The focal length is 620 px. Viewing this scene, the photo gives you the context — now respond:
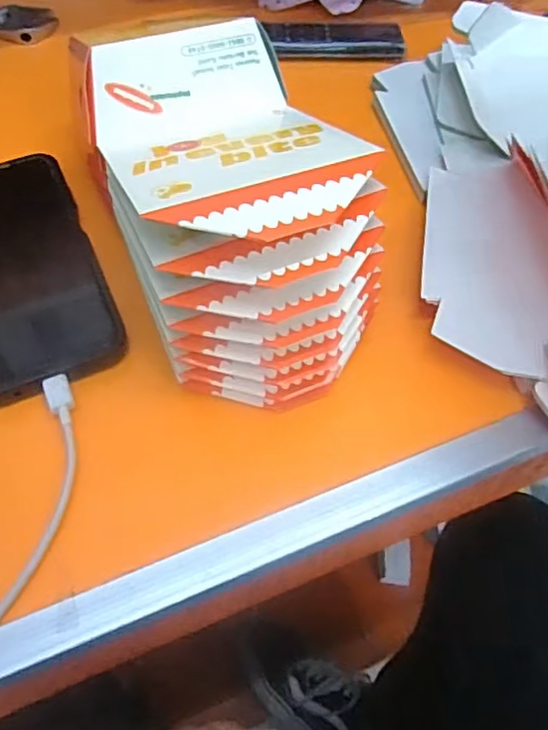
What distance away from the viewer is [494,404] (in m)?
0.320

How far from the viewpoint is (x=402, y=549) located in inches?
37.39

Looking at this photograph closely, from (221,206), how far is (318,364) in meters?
0.094

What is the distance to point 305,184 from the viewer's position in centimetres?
24.2

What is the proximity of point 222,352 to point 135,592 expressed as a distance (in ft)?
0.343

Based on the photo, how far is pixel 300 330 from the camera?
0.268 m

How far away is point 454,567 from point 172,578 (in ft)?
1.154

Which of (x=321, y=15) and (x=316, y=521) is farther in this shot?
(x=321, y=15)

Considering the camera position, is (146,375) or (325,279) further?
(146,375)

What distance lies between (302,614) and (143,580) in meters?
0.684

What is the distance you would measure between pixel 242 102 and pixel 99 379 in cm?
16.7

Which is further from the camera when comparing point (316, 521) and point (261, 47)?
point (261, 47)

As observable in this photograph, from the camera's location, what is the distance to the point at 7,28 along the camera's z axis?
0.474m

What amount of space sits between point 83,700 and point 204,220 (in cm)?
74.0

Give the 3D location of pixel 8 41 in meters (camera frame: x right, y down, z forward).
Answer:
(-0.214, -0.260, 0.467)

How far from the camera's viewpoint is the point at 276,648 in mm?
883

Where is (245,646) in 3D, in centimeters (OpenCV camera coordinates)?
(-4.1, 36.9, 87.6)

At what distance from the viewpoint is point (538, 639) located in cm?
51.6

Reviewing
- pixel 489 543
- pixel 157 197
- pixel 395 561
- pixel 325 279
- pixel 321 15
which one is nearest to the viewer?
pixel 157 197

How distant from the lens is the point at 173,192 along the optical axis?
24.2 centimetres

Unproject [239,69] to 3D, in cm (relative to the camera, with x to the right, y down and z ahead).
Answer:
(-1.9, -16.0, 32.1)

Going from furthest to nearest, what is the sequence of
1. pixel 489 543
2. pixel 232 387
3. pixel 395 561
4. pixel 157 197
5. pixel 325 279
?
1. pixel 395 561
2. pixel 489 543
3. pixel 232 387
4. pixel 325 279
5. pixel 157 197

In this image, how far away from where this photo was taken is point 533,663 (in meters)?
0.513
